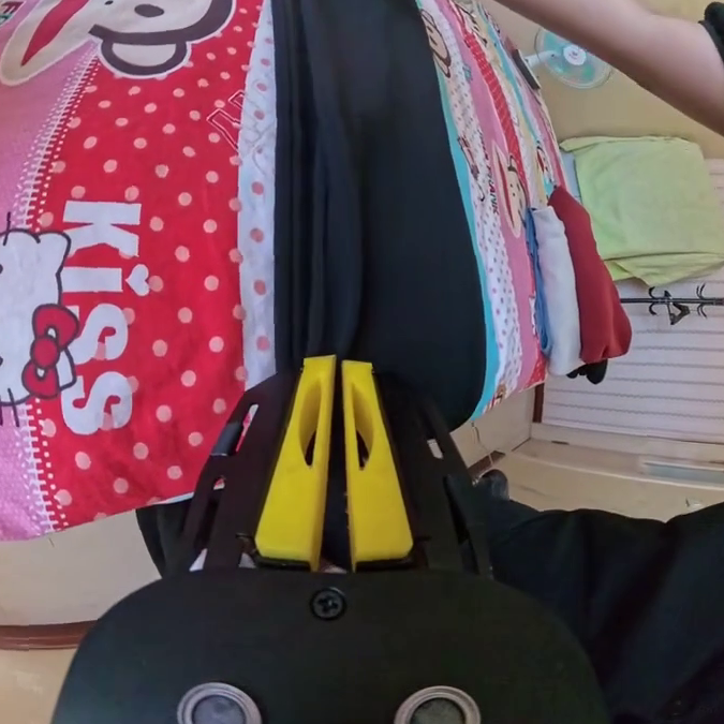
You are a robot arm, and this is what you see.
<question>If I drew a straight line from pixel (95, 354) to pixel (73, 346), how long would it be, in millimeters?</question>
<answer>About 12 mm.</answer>
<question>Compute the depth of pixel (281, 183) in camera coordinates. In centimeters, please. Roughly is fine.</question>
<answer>About 18 cm.</answer>
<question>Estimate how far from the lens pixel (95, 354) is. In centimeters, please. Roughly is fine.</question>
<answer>About 11 cm.</answer>
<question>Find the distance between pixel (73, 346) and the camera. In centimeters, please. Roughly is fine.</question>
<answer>About 10 cm.</answer>
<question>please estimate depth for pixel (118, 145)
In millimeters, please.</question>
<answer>About 109 mm.</answer>
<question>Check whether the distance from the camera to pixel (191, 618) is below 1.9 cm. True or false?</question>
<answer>False.</answer>
